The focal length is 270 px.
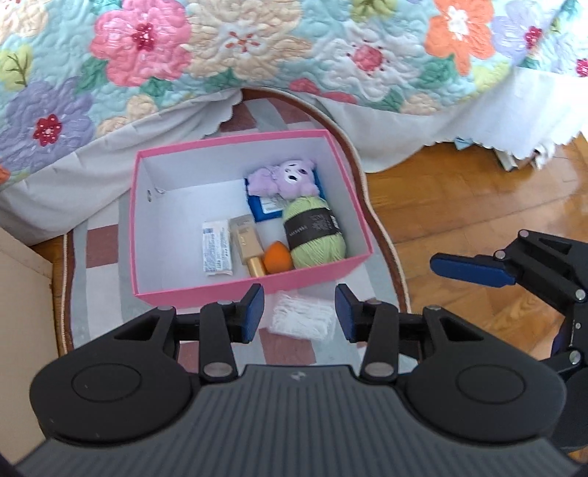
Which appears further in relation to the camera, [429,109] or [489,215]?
[489,215]

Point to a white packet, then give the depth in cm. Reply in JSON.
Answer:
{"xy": [301, 317], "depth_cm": 35.8}

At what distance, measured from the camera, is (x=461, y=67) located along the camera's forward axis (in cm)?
29.9

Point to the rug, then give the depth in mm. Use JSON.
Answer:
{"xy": [99, 293], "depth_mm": 337}

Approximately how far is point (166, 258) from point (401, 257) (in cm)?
39.5

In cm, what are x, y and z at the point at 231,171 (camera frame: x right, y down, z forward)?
(-10.9, -9.1, 43.7)

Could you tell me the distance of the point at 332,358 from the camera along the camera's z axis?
36.5 centimetres

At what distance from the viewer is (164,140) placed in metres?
0.413

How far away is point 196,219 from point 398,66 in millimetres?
379

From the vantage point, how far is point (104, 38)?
23.0cm

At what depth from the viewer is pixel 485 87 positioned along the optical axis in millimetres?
324

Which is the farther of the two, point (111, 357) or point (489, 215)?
point (489, 215)

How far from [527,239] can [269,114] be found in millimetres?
442

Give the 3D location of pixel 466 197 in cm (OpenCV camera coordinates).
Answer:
(40.7, -7.1, 56.6)

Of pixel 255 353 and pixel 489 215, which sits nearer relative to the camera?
pixel 255 353

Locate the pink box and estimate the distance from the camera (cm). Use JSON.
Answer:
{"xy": [208, 292], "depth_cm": 30.0}

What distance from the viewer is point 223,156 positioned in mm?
398

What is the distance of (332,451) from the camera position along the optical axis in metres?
0.037

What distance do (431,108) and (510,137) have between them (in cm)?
28.4

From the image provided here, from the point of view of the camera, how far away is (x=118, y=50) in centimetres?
25.5
